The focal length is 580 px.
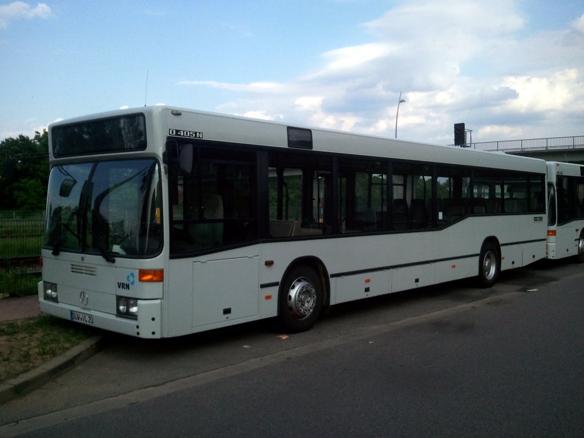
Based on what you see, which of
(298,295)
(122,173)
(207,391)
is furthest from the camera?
(298,295)

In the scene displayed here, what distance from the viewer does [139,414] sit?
207 inches

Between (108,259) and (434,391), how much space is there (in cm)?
395

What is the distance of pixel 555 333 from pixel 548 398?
332 centimetres

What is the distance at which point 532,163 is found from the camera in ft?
49.2

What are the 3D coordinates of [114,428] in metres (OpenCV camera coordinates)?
(-1.50, 1.78, 4.92)

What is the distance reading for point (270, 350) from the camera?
25.3ft

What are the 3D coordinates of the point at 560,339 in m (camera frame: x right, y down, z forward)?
(3.84, 1.71, 8.27)

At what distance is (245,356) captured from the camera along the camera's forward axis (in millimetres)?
7422

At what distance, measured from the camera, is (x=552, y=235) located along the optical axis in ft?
51.9

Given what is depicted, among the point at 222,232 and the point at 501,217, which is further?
the point at 501,217

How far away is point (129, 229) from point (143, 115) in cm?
135

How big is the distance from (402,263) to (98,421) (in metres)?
6.54

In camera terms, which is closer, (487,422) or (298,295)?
(487,422)

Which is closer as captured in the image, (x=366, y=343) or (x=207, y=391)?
(x=207, y=391)

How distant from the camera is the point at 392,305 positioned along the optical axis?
1119 cm

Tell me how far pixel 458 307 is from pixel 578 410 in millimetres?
5701

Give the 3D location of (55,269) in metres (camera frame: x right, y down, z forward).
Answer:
(-3.13, 0.67, 7.68)

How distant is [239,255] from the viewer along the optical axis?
297 inches

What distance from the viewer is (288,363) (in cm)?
705

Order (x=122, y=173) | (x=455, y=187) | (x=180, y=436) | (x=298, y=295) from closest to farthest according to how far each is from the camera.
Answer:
(x=180, y=436)
(x=122, y=173)
(x=298, y=295)
(x=455, y=187)

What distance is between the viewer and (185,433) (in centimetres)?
479

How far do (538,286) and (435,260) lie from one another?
407 centimetres
